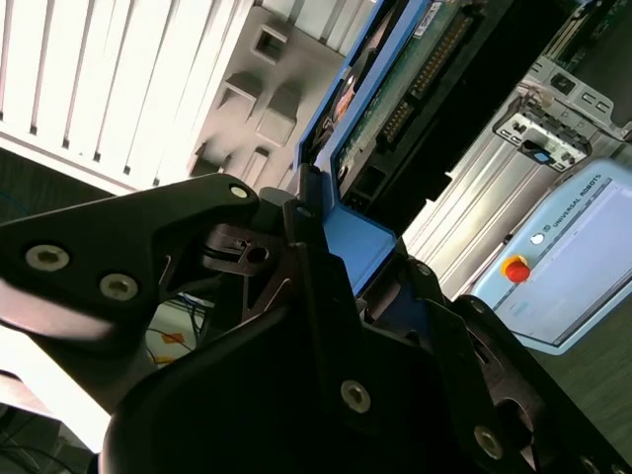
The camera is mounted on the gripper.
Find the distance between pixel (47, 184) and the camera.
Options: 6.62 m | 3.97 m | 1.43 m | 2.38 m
1.43 m

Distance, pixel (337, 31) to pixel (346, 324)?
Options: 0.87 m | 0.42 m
0.42 m

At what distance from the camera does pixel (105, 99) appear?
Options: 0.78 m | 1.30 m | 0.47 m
0.47 m

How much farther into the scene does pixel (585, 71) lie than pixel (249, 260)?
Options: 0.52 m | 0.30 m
0.30 m

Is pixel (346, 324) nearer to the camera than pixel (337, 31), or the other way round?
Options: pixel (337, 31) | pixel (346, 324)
pixel (346, 324)

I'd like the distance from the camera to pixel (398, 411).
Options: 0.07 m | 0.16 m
0.07 m

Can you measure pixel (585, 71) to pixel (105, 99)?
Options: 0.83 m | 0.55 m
0.55 m

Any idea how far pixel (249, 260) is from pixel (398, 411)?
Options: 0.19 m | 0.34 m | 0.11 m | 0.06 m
0.06 m

